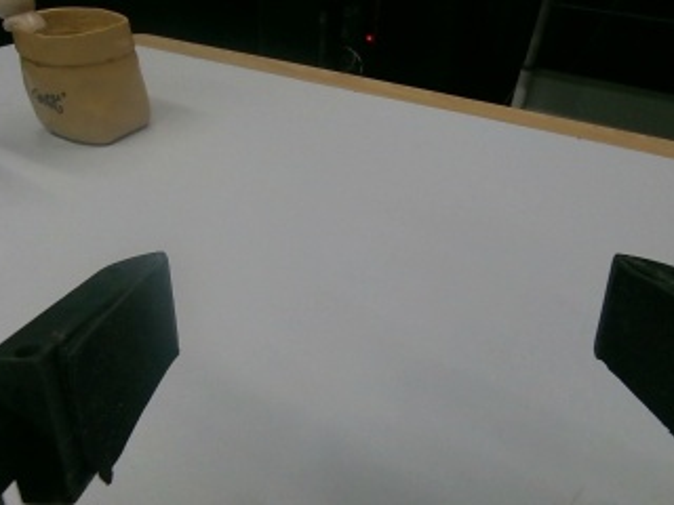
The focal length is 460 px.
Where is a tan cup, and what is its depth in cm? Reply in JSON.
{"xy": [83, 81], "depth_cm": 30.4}
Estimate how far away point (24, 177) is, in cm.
29.5
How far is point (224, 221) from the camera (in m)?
0.264
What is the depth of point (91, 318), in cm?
6.6
